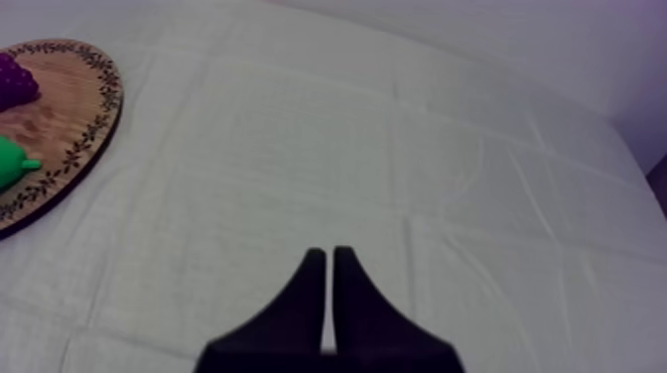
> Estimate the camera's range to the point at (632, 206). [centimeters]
It's 48.5 centimeters away.
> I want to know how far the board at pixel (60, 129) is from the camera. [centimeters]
That's 31.3 centimeters.
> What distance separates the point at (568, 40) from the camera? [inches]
Estimated at 22.5 inches.
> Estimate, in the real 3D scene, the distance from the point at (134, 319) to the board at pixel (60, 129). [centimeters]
About 22.7 centimeters, straight-line.
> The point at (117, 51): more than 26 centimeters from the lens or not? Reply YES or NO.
YES
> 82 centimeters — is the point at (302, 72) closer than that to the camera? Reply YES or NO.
YES
